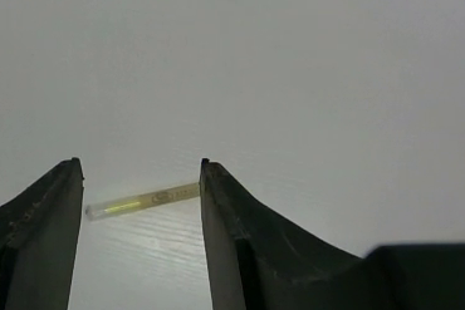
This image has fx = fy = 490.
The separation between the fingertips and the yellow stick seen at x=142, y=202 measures 9.4 inches.
